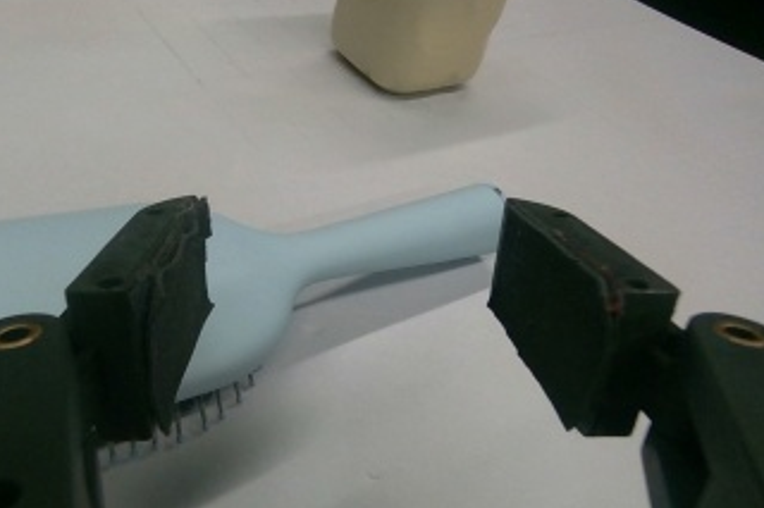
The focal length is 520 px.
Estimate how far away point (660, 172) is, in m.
0.31
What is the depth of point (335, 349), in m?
0.18
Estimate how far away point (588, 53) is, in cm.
43.1
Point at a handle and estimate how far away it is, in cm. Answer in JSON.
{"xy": [442, 227], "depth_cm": 19.9}
